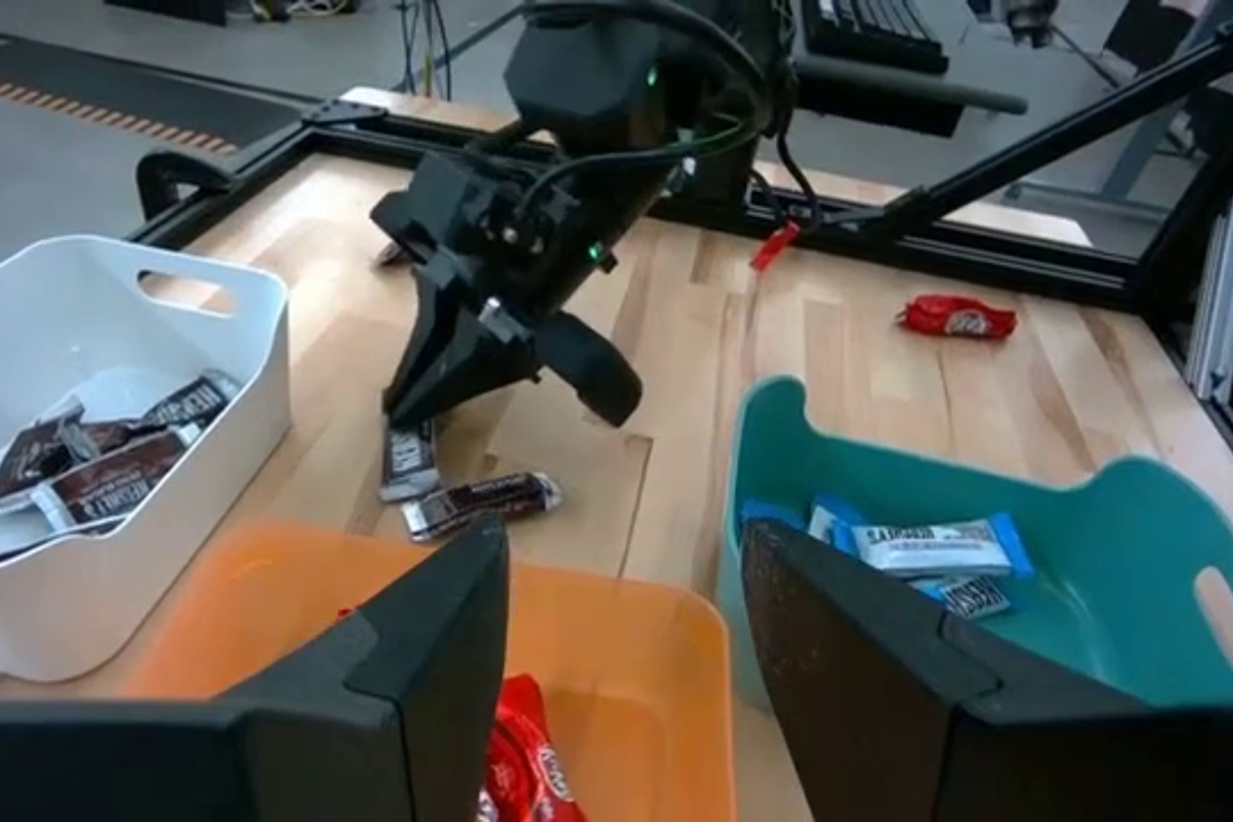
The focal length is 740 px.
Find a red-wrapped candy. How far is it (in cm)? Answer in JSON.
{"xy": [948, 316], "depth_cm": 53.3}
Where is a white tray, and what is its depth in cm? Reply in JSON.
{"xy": [49, 332], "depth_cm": 37.9}
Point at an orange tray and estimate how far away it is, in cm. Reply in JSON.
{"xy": [617, 642], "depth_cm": 28.3}
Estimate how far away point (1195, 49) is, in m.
0.491
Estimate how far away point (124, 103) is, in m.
2.893
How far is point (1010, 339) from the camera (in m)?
0.548
